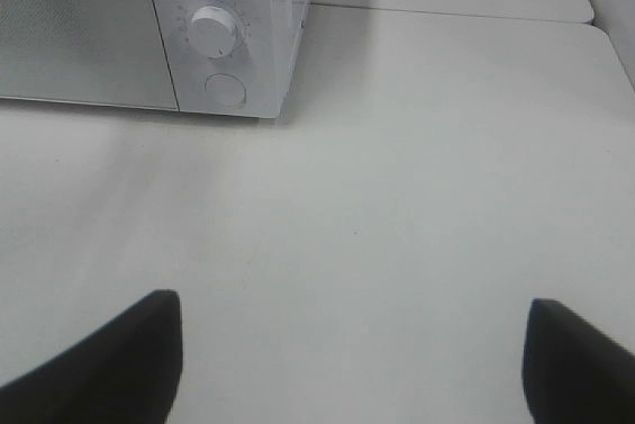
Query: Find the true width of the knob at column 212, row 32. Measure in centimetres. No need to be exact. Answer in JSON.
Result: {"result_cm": 4}
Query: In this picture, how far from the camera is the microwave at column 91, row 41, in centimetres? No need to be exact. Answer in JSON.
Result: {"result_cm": 47}
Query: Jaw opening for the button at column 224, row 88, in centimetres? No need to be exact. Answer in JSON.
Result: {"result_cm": 4}
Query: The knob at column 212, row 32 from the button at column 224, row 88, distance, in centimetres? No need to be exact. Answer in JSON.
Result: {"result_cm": 7}
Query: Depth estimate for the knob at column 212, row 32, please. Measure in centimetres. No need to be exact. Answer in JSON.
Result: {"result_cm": 44}
